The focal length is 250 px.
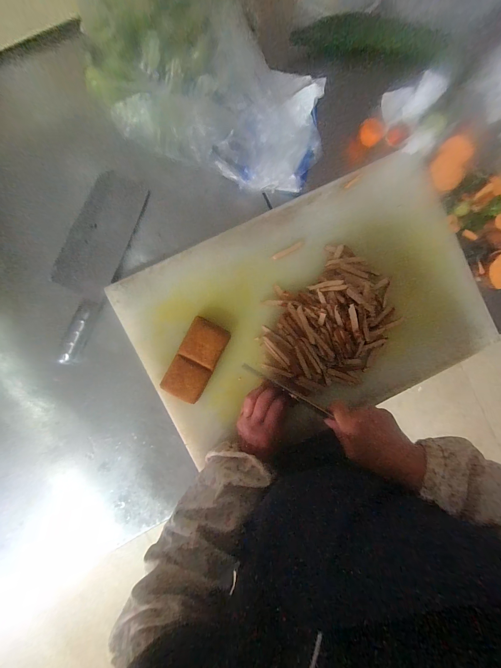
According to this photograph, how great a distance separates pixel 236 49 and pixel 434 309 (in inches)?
19.34

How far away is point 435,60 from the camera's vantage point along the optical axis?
426 mm

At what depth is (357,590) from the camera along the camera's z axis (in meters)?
0.273

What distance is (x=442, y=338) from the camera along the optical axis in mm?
446

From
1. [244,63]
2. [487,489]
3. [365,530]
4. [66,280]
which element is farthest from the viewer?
[66,280]

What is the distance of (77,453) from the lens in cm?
43.2

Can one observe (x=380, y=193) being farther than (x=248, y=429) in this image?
Yes

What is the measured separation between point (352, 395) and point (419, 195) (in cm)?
36.8

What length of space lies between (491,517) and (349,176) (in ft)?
1.563

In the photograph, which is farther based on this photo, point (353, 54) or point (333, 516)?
point (353, 54)

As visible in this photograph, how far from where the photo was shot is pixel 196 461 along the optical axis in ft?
1.376

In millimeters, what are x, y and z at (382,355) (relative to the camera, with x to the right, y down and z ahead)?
(224, 36, 429)

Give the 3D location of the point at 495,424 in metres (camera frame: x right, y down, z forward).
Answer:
(1.305, 0.485, 1.350)

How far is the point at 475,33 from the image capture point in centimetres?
44.2

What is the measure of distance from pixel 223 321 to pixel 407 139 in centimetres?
44.6

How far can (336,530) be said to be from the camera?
1.006 ft

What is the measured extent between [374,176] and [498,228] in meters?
0.238

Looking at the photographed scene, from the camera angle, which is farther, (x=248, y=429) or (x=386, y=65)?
(x=386, y=65)

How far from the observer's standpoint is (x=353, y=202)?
43.0 centimetres

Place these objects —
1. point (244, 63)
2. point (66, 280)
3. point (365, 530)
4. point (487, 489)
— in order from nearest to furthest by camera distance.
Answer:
point (487, 489)
point (365, 530)
point (244, 63)
point (66, 280)

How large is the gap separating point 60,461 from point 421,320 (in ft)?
2.198

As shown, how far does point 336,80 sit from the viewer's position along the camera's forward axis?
0.453 meters

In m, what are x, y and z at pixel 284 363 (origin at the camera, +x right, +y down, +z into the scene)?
(0.054, 0.047, 0.404)
